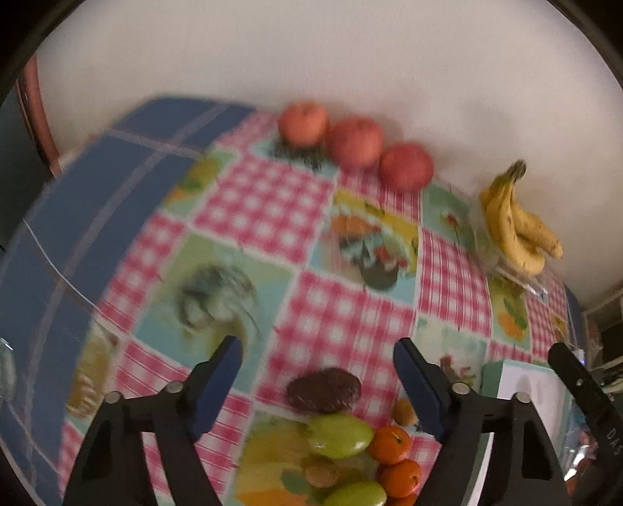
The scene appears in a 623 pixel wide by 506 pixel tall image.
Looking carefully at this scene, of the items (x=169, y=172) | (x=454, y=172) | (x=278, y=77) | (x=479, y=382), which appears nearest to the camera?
(x=479, y=382)

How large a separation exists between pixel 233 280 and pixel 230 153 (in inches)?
6.91

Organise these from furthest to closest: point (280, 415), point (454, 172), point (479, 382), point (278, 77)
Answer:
point (454, 172)
point (278, 77)
point (479, 382)
point (280, 415)

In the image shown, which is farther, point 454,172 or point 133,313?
point 454,172

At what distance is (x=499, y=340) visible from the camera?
9.39 inches

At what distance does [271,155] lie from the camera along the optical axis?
28.2 centimetres

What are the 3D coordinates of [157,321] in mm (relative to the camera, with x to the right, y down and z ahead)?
(-137, 42, 172)

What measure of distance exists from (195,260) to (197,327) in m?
0.06

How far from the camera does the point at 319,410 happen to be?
0.16 meters

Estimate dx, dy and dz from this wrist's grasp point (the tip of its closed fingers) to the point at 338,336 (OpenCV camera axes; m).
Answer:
(0.021, 0.020, 0.075)

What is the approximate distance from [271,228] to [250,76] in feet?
1.00

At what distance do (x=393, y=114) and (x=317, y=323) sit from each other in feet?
1.08

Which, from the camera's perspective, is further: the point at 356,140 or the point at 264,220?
the point at 356,140

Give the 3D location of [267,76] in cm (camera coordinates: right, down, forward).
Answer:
(-8.0, -32.6, 29.0)

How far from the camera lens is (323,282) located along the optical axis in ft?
0.73

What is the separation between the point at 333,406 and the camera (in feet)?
0.51

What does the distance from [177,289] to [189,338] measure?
0.05m

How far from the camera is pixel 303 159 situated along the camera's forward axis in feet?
0.96

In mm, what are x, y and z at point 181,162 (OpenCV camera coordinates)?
(-175, -145, 251)

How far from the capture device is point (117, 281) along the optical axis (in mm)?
174

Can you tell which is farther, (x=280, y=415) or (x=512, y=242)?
(x=512, y=242)

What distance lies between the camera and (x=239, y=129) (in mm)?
301

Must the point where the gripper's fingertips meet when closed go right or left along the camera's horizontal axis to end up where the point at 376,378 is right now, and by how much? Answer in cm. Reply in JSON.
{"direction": "right", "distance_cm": 5.5}

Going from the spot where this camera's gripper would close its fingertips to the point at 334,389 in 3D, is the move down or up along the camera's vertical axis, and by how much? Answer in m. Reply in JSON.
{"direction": "down", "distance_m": 0.049}

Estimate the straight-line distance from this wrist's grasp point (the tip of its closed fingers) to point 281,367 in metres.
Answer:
0.07

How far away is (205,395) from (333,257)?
186mm

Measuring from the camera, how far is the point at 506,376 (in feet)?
0.72
